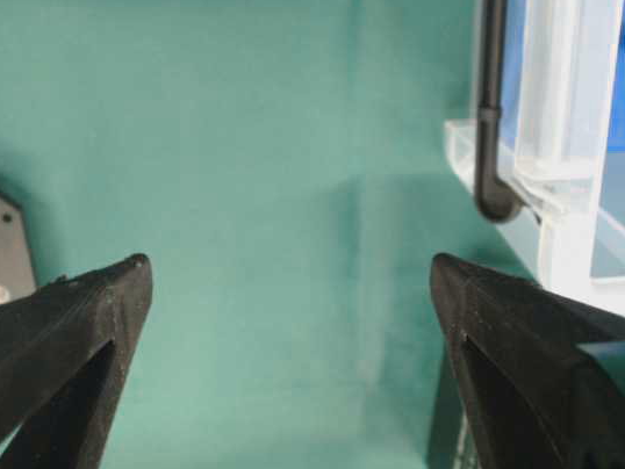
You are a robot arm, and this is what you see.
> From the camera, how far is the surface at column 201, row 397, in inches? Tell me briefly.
About 18.2 inches from the camera.
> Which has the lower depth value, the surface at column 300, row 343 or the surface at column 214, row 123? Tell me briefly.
The surface at column 214, row 123, it seems.
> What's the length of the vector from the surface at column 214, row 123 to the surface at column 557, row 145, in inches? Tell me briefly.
My estimate is 7.8 inches.
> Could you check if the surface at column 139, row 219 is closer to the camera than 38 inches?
yes
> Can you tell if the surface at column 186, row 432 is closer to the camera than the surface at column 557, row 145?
no
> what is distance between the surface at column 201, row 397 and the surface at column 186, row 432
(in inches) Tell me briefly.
I get 1.1 inches.
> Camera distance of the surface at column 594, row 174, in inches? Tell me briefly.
I'd estimate 9.9 inches.
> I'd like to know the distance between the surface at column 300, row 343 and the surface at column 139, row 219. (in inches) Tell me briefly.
It's about 4.9 inches.
